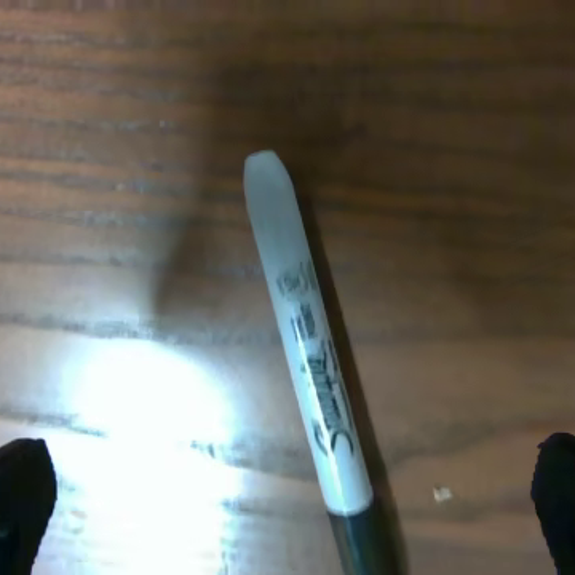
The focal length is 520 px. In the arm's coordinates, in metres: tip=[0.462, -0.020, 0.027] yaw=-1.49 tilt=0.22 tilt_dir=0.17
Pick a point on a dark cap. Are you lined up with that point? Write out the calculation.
Dark cap: pixel (368, 542)
Spot straight below the gripper: (290, 399)
Error right in the picture ≈ 0.021 m
Error up in the picture ≈ -0.040 m
Picture right, in the arm's axes = (cos(yaw), sin(yaw)) = (cos(-1.49), sin(-1.49)) = (0.081, -0.997)
Picture up, in the arm's axes = (-sin(yaw), cos(yaw)) = (0.997, 0.081)
Move = error right · picture right + error up · picture up = 0.021 · (0.081, -0.997) + (-0.040) · (0.997, 0.081) = (-0.038, -0.024) m
Target = tip + move = (0.462, -0.020) + (-0.038, -0.024) = (0.424, -0.044) m
Length of the move = √((-0.038)² + (-0.024)²) = 0.045 m
Lined up (within 0.02 m)? 0.045 ≥ 0.02, so no
